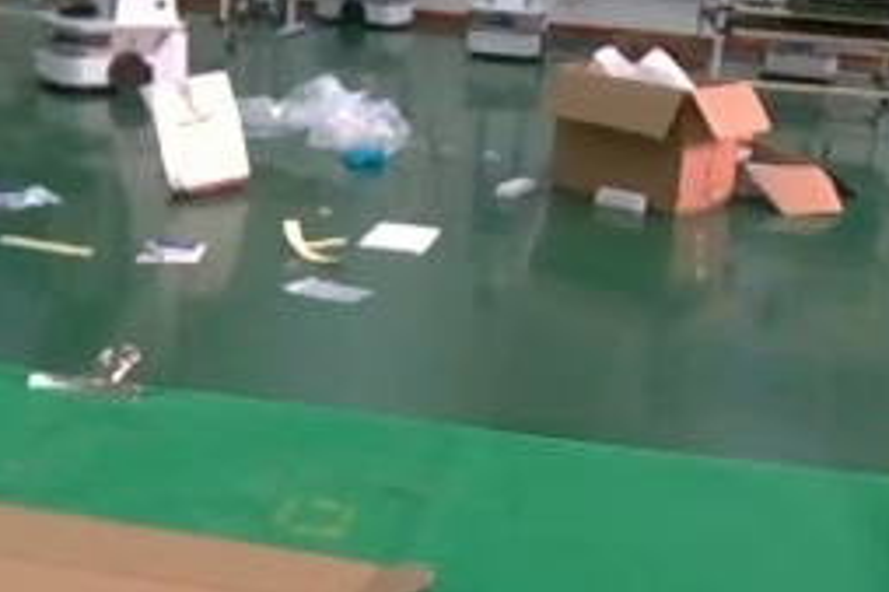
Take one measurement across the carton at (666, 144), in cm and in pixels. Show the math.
True size ≈ 66.0 cm
Opposite edges: (553, 132), (741, 153)
Size in the image = √((741 − 553)² + (153 − 132)²) = 189 px
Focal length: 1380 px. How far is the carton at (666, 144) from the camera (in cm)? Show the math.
Depth = focal length × true size / size in the image = 1380 × 66.0 / 189 = 481.9 cm
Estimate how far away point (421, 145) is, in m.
5.221
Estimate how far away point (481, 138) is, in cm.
542.1
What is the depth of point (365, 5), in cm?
692.7
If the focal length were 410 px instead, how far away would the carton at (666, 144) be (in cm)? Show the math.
Depth = focal length × true size / size in the image = 410 × 66.0 / 189 = 143.2 cm
